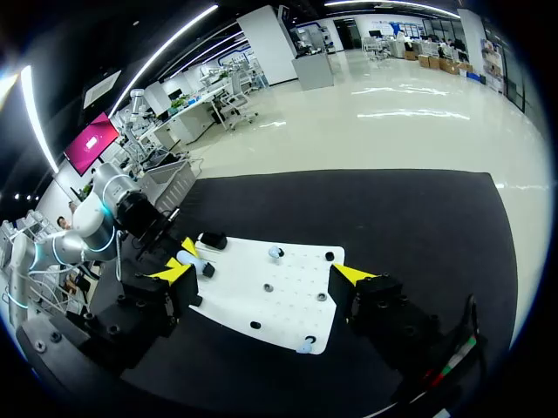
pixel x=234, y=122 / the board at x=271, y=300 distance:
337 cm
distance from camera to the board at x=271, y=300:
24 cm
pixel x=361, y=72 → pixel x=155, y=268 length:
507 cm
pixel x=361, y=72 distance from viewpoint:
322 cm
